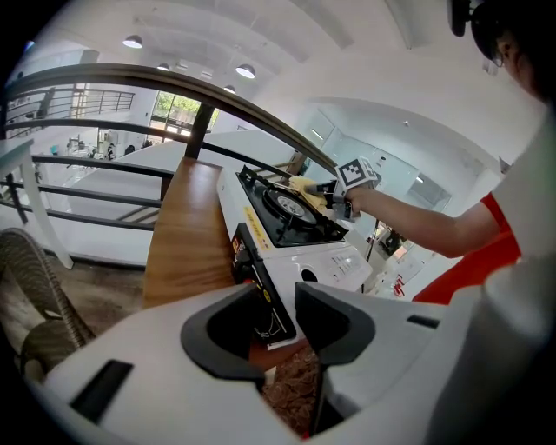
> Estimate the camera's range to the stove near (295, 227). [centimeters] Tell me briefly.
Close to 21.6 centimeters.
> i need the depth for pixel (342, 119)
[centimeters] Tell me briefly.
298.8 centimeters, roughly.
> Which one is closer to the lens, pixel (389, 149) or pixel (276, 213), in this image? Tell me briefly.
Looks like pixel (276, 213).
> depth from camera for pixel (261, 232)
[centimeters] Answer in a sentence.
I'd estimate 16.1 centimeters.
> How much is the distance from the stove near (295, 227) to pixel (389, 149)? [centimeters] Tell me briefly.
Just about 408.3 centimeters.
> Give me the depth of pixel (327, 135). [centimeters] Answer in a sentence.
I'd say 344.5 centimeters.
